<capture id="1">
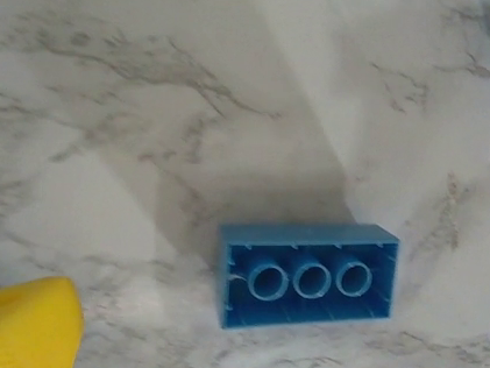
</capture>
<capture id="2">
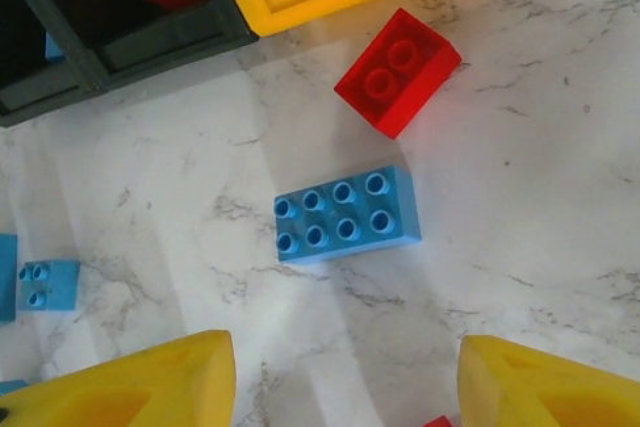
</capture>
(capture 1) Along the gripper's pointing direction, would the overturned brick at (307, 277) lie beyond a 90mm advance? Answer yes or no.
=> No.
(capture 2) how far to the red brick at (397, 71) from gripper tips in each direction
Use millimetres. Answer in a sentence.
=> It's 21mm to the right, 12mm up and 155mm forward.
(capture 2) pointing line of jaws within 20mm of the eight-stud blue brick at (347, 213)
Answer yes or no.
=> No.
